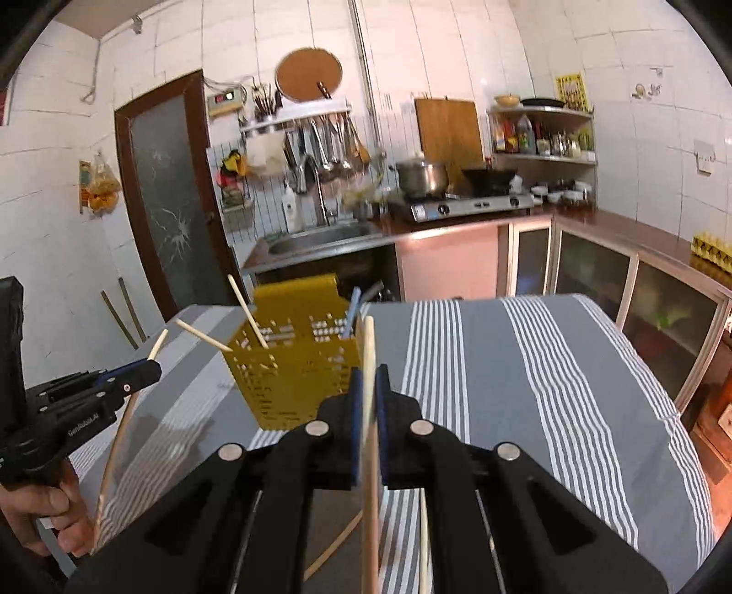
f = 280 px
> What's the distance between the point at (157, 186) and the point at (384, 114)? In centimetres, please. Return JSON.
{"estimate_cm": 139.5}
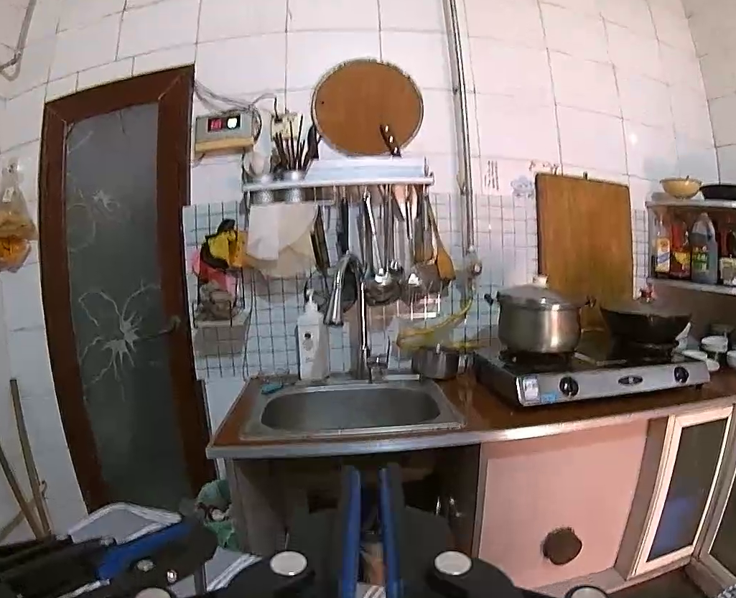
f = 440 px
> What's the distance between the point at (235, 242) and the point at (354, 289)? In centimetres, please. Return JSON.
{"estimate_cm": 38.4}
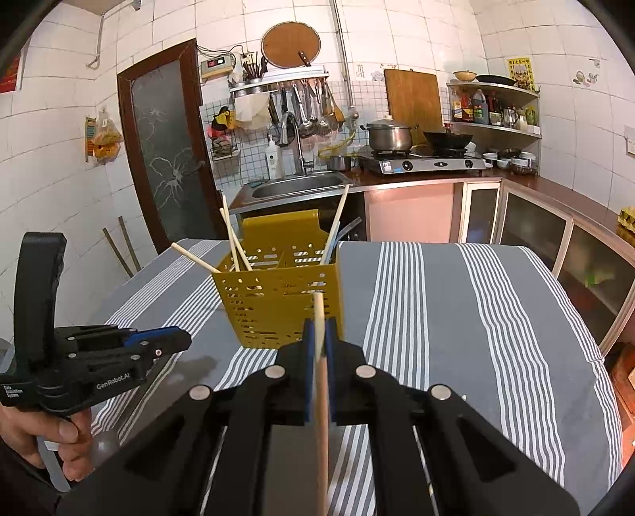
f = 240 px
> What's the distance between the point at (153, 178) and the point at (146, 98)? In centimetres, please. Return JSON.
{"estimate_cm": 60.2}
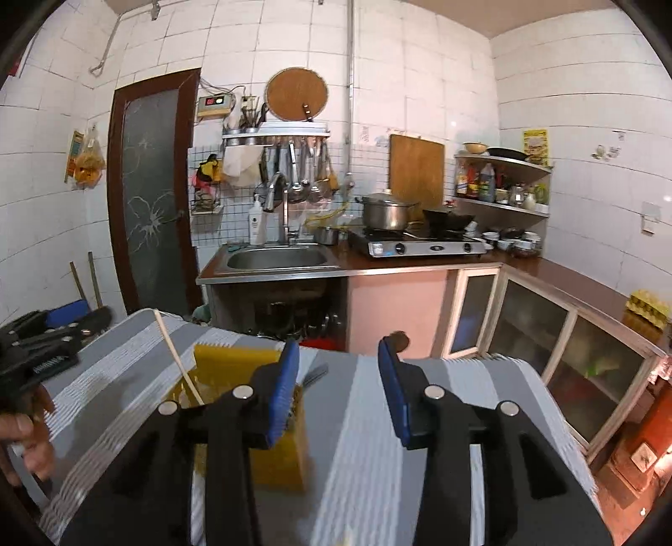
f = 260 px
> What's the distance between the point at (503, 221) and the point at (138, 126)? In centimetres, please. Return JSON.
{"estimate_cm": 271.3}
